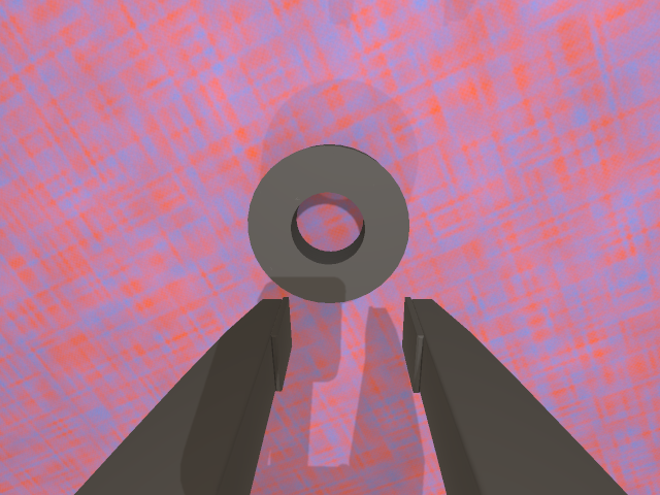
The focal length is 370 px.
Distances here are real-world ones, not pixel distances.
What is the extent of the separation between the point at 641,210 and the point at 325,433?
0.647ft

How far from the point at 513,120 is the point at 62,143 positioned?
204 mm

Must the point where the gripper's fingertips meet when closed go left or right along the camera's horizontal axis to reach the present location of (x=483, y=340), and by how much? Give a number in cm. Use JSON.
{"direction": "right", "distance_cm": 7.5}

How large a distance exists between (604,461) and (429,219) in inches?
7.04

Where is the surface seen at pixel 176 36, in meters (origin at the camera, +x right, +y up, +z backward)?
(-0.065, 0.089, -0.157)

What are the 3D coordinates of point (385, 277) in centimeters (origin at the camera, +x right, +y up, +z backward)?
(2.5, -1.4, -16.5)

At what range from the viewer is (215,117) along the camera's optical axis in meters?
0.17

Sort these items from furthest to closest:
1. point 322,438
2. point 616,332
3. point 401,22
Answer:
point 322,438, point 616,332, point 401,22

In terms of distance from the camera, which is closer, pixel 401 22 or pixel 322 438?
pixel 401 22

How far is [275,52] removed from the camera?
0.516ft

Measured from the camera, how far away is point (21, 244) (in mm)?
189

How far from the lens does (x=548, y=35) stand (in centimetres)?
15.1

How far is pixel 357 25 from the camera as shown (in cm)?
15.3

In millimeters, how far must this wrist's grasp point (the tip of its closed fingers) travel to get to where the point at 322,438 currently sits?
137

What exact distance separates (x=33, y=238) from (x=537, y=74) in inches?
9.78

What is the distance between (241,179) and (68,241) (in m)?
0.10

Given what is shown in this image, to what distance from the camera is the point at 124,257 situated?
0.618 ft

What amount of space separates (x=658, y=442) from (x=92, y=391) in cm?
32.1

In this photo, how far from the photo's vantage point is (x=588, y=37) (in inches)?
5.93

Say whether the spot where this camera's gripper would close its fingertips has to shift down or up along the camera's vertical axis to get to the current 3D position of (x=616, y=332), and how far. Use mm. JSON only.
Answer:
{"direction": "down", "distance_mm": 21}

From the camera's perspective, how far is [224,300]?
19.3 centimetres

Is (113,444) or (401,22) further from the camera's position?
(113,444)

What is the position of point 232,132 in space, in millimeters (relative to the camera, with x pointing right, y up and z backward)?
(-44, 52, -168)

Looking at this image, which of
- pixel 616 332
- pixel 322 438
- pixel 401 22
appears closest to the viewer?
pixel 401 22

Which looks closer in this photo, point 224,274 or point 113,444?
point 224,274

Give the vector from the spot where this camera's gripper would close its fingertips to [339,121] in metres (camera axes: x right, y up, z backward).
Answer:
(-0.001, 0.078, -0.052)

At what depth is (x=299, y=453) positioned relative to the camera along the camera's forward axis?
221 millimetres
